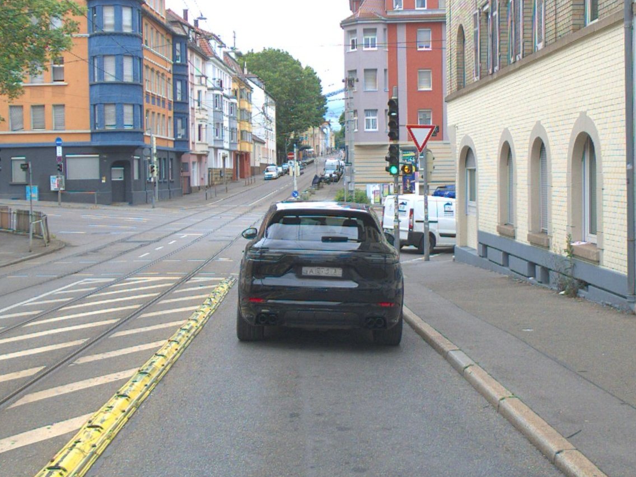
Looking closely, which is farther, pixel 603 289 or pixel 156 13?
pixel 156 13

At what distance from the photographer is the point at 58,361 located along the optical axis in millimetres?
9419

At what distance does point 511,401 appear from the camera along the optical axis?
7309mm

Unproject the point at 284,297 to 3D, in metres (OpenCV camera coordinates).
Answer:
(-0.37, 0.61, 9.98)

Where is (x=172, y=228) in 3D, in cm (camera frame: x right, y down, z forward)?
(-692, -46, 4329)

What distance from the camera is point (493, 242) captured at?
20974 mm

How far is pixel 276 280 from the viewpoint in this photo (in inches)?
394

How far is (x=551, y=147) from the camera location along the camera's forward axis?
16.1 metres

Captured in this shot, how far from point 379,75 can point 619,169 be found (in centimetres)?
6589

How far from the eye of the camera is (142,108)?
67.4 meters

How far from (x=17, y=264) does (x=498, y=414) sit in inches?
811

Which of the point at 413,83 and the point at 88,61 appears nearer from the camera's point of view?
the point at 88,61

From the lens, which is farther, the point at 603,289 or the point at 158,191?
the point at 158,191

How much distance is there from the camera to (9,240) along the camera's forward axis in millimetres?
34835

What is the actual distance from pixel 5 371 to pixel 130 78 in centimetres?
5924

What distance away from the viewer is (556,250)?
15.7m

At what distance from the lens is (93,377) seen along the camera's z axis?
8.59 m

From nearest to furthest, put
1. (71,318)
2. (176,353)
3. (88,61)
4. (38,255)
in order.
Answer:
(176,353)
(71,318)
(38,255)
(88,61)

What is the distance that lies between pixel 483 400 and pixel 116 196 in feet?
204

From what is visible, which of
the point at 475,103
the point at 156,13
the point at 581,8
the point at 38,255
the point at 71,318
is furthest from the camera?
the point at 156,13

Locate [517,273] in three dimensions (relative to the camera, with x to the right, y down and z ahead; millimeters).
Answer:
(4136, 687, 18852)

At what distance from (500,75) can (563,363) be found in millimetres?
11681

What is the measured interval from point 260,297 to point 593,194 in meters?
7.13
